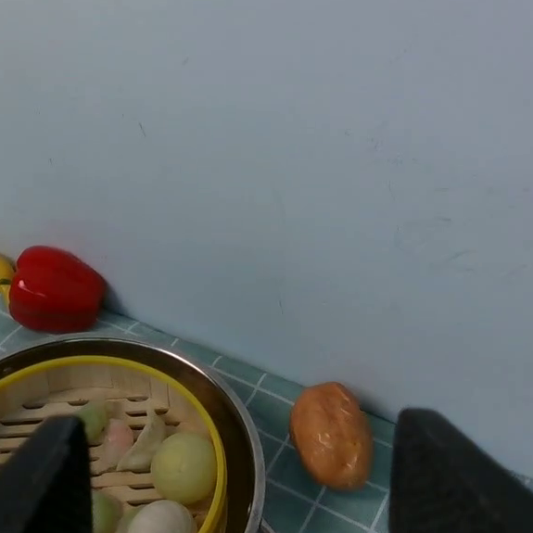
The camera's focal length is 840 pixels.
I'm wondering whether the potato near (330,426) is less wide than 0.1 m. Yes.
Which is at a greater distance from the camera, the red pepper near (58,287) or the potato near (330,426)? red pepper
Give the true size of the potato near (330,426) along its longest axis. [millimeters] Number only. 89
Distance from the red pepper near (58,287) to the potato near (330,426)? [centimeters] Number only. 29.2
